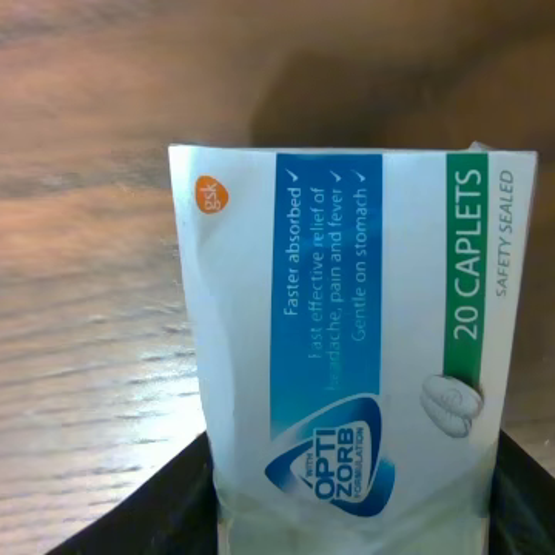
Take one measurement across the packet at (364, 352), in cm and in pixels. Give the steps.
Actual size ≈ 4.3 cm
Edge pixels: (198, 349), (510, 355)
Size in pixels = √((510 − 198)² + (355 − 349)²) = 312 px
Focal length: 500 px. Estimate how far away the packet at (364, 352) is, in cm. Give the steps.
Distance from the camera = focal length × actual size / size in pixels = 500 × 4.3 / 312 = 6.9 cm
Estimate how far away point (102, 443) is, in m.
0.114
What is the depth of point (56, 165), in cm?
10.4
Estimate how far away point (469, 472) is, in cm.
7.2
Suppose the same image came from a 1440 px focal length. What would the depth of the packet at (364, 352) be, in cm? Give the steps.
Distance from the camera = focal length × actual size / size in pixels = 1440 × 4.3 / 312 = 19.8 cm
